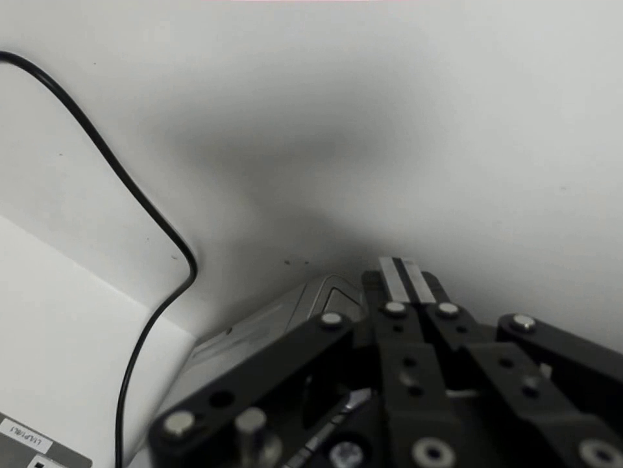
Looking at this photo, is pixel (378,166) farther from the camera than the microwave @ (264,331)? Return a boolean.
false
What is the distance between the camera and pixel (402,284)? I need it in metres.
0.148 m
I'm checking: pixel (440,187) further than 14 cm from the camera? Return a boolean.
true
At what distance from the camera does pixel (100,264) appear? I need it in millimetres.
503 mm
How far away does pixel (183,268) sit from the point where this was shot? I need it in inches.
17.1 in
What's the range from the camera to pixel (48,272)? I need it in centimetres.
50.8 cm
